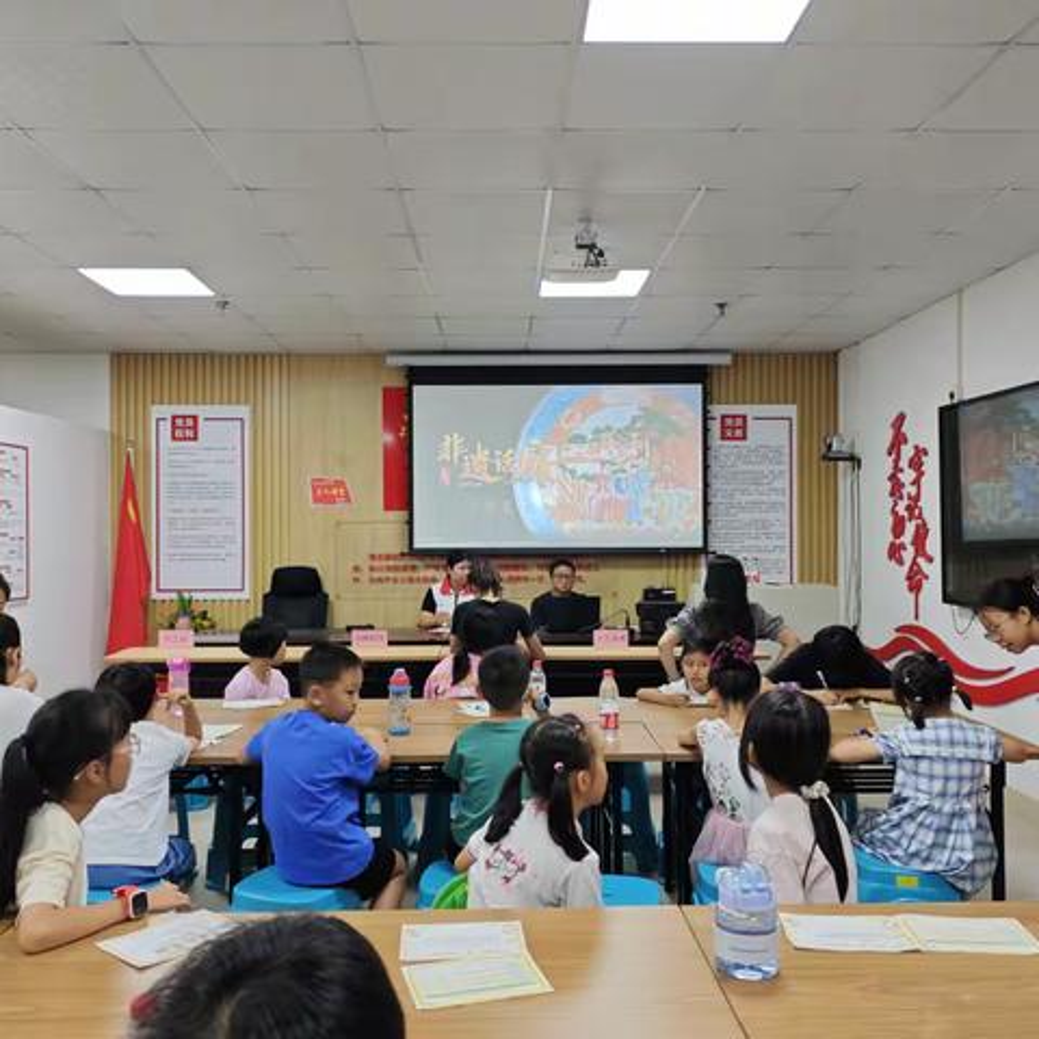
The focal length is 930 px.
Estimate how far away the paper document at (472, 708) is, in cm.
381.1
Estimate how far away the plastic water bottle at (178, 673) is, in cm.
402.3
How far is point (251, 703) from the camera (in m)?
4.025
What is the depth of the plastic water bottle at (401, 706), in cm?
359.2
